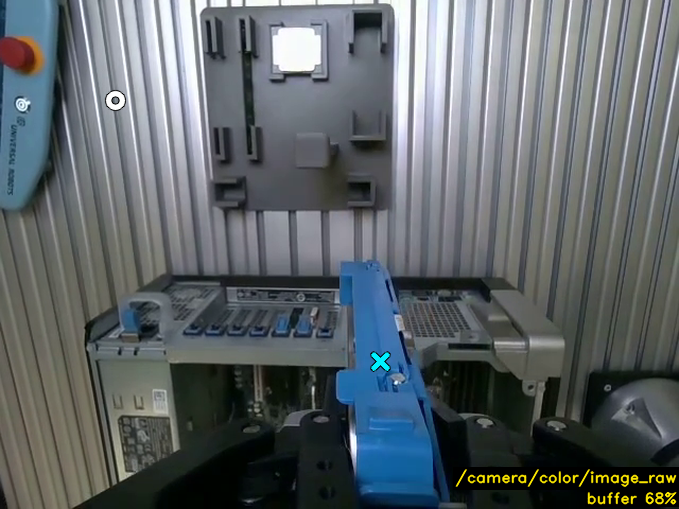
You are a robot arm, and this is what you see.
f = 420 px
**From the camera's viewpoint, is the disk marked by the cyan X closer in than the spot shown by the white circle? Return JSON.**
{"answer": true}

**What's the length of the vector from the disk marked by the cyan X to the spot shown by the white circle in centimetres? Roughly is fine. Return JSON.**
{"answer_cm": 48}

